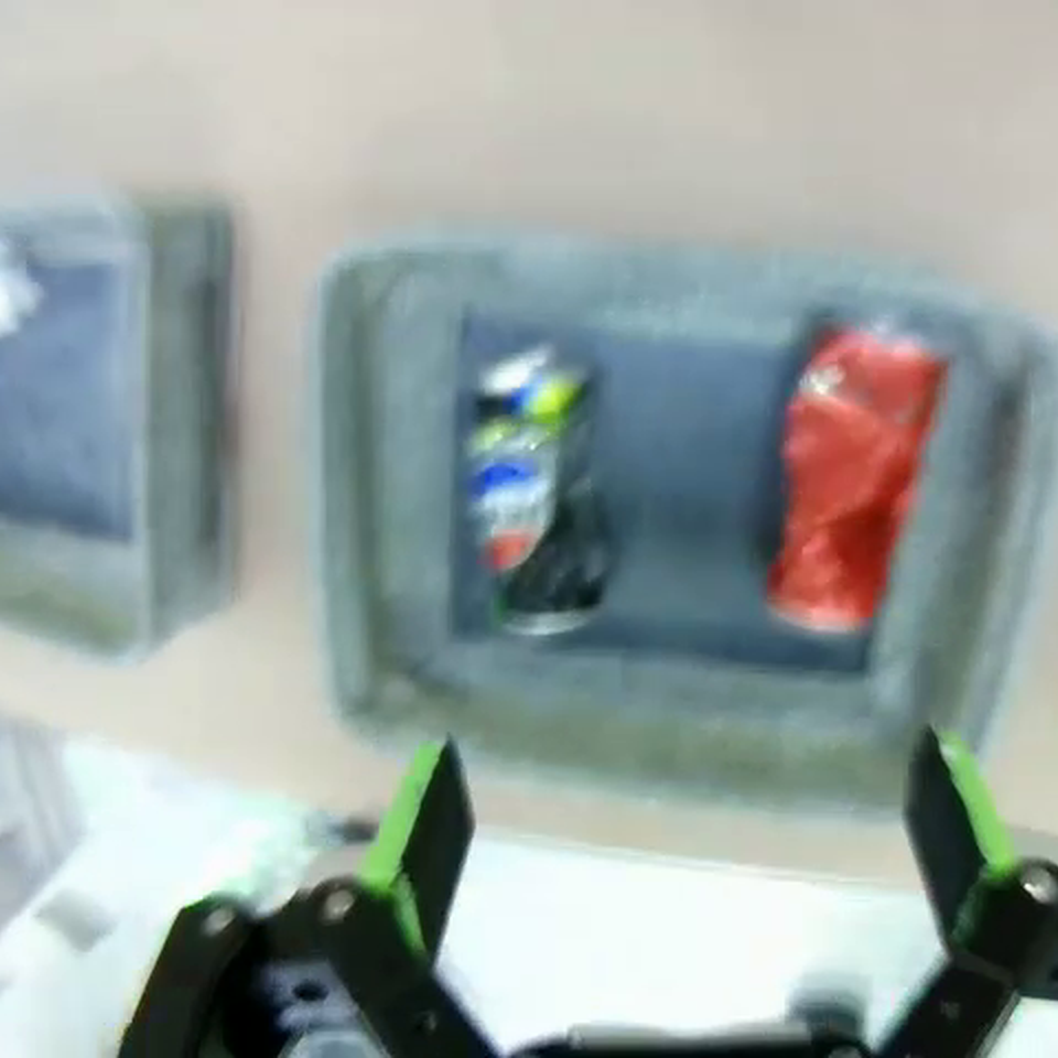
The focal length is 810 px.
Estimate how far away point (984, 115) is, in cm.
30.2
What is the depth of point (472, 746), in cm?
34.7
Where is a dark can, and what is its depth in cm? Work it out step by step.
Position in the image: (534, 505)
Edge pixels: (522, 352), (549, 633)
Size in the image = √((549 - 522)² + (633 - 352)²) = 282 px
Physical size ≈ 11.7 cm
Distance from the camera = focal length × physical size / size in the image = 810 × 11.7 / 282 = 33.6 cm
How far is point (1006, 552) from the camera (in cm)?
30.1
